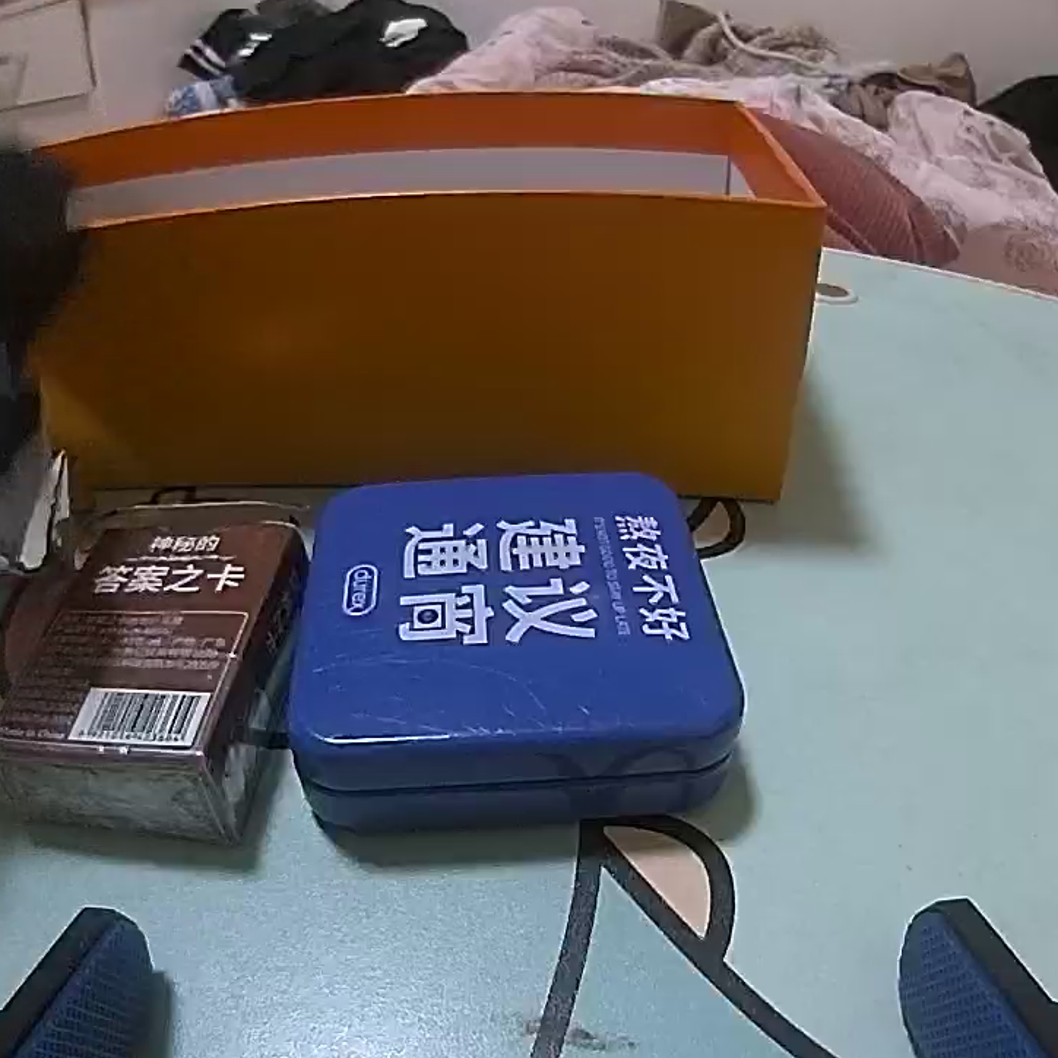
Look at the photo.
If this photo were printed on thin paper, held up to a light and viewed from the back, on which side would the brown card box located at (145, 702) be: left or right? right
Panning which way, left or right, would be sensible if you want the brown card box located at (145, 702) centred in the shot? left
